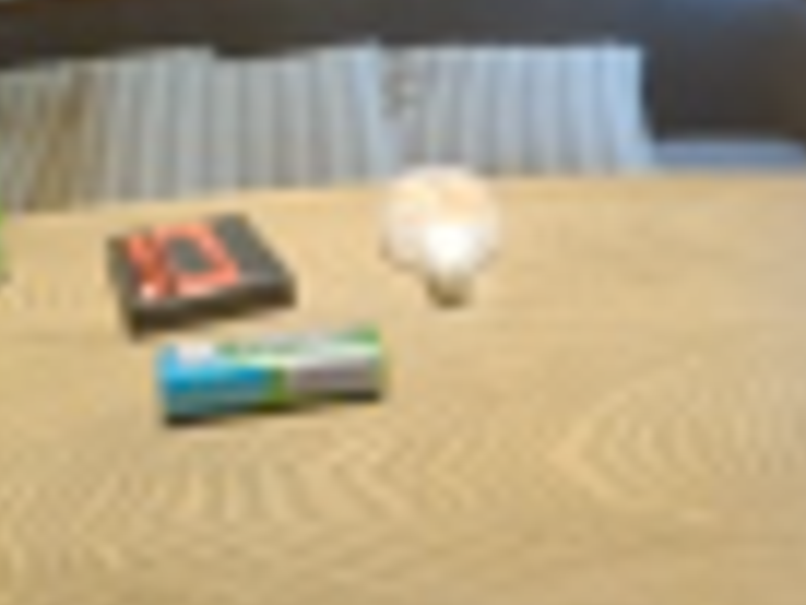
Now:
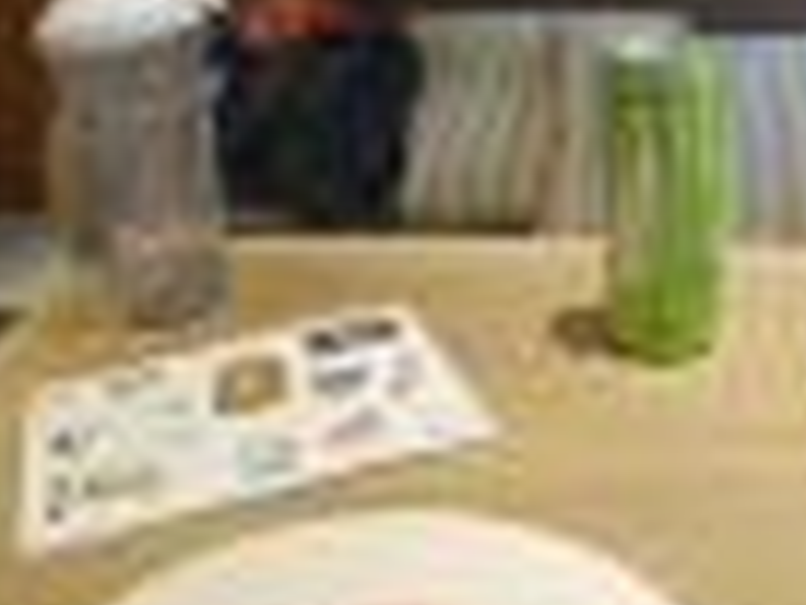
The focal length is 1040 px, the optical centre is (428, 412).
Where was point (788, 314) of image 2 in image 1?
[90, 252]
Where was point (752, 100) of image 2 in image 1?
[256, 114]
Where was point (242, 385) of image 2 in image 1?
out of view
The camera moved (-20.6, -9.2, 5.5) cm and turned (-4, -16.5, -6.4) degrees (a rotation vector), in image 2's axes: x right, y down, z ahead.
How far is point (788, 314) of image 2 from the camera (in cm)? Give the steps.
Match in image 1: (90, 252)
Lens distortion: too large to triangulate
Depth ≈ 53.8 cm
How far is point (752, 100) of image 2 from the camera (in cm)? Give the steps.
Match in image 1: (256, 114)
Lens distortion: too large to triangulate
Depth ≈ 123.6 cm
